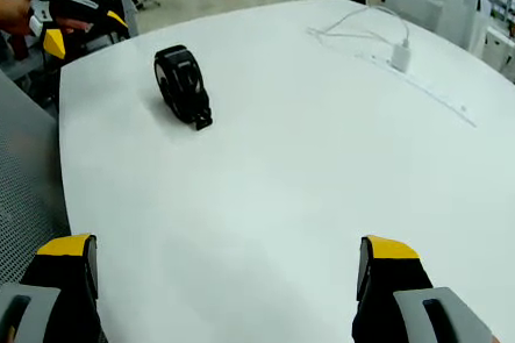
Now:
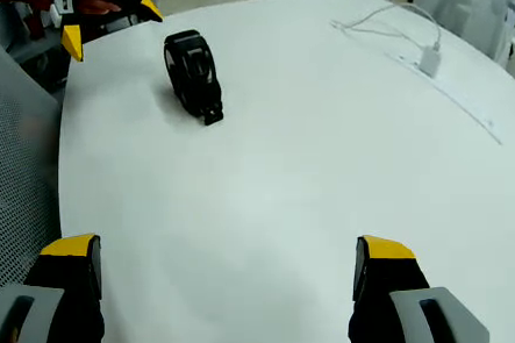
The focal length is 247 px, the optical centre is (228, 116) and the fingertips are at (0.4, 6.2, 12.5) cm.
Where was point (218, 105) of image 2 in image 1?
[207, 111]
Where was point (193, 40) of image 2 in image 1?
[181, 54]
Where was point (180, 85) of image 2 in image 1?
[171, 96]
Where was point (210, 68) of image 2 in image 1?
[198, 78]
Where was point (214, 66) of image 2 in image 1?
[201, 77]
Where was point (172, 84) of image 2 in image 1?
[162, 95]
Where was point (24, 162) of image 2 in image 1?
[27, 176]
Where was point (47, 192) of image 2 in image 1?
[49, 205]
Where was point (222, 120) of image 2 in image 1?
[212, 125]
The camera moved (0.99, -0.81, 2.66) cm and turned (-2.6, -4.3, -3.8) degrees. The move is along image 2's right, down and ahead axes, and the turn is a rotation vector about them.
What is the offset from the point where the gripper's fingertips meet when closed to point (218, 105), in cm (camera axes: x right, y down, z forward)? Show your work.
In image 1: (207, 111)
Lens distortion: small
With the camera's turn undone = (207, 111) rotated by (2.6, 4.3, 3.8) degrees = (226, 99)
Shift in x = 226 - 218 = 8 px, too small to triangulate
Estimated depth ≈ 28.3 cm
Right of the camera = (x - centre x) · depth / focal length = (218 - 228) · 28.3 / 247 = -1.1 cm
Down from the camera = (y - centre y) · depth / focal length = (105 - 116) · 28.3 / 247 = -1.3 cm
From the fingertips = (right, down, depth) - fingertips = (-1.1, -1.3, 28.3) - (0.4, 6.2, 12.5) = (-1.5, -7.5, 15.8) cm
Between the fingers? no
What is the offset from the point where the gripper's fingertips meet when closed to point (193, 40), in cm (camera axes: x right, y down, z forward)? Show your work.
In image 1: (181, 54)
Lens distortion: small
With the camera's turn undone = (181, 54) rotated by (2.6, 4.3, 3.8) degrees = (204, 40)
Shift in x = 204 - 193 = 11 px
Pixels from centre = 204 - 228 = -24 px
Depth = (focal length · move right - pixels from centre · move ahead) / shift = (247 · 0.99 - (-24) · 2.66) / 11 = (244.53 - (-63.84)) / 11 = 308.37 / 11 = 28.0 cm
Right of the camera ≈ -4.1 cm
Down from the camera ≈ -9.0 cm
From the fingertips = (right, down, depth) - fingertips = (-4.1, -9.0, 28.0) - (0.4, 6.2, 12.5) = (-4.5, -15.2, 15.5) cm
Between the fingers? no
